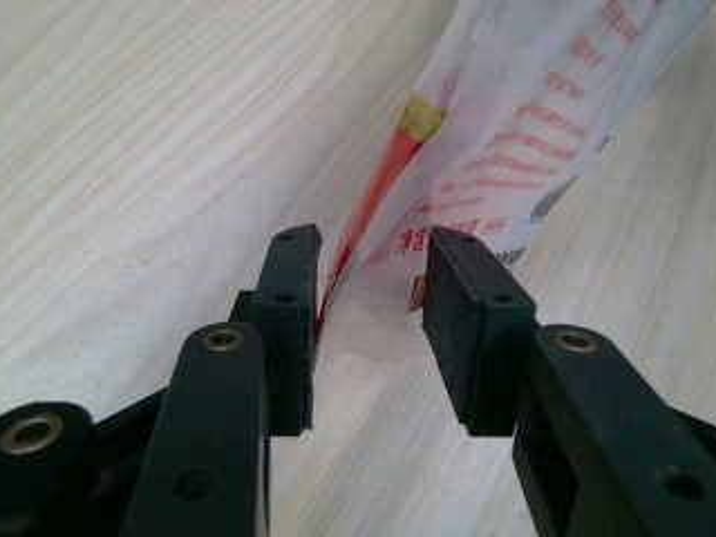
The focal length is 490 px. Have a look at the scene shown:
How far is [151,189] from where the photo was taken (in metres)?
0.189

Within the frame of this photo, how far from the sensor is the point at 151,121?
0.203 metres

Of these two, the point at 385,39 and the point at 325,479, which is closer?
the point at 325,479

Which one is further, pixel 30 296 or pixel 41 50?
pixel 41 50

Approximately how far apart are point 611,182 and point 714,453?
0.195m

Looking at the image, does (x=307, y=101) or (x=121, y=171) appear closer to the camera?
(x=121, y=171)

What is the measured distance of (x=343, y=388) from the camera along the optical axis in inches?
6.69

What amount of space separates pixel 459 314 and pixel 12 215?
172 millimetres

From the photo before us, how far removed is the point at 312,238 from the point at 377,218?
0.050ft

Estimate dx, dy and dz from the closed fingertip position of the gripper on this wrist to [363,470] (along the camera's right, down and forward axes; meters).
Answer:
(0.001, 0.071, 0.052)

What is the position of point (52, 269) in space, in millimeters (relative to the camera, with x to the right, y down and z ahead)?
(-109, 0, 168)

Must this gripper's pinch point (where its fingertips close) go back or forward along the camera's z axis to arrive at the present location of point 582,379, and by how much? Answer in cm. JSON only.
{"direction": "back", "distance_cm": 4.2}

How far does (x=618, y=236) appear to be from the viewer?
0.222m

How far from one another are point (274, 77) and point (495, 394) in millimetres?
191

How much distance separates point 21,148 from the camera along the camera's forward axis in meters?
0.186

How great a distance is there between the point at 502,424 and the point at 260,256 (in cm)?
12.2

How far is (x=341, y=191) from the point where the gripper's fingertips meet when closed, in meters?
0.102

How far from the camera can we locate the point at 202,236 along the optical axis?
0.606 ft

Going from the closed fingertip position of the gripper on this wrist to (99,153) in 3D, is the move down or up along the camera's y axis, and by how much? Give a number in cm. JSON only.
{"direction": "up", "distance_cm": 4.2}

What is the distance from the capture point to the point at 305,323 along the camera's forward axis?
8.1 centimetres

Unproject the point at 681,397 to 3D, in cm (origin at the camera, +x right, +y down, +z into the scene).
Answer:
(12.6, 5.0, 19.3)

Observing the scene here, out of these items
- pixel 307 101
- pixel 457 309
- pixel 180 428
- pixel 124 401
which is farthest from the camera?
pixel 307 101

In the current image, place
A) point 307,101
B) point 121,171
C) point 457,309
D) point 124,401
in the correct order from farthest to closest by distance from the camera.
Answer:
1. point 307,101
2. point 121,171
3. point 124,401
4. point 457,309

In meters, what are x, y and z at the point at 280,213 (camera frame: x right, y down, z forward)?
(-0.031, -0.022, 0.195)

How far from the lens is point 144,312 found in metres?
0.168

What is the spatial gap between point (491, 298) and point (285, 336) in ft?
0.113

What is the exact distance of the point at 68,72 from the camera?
0.206 m
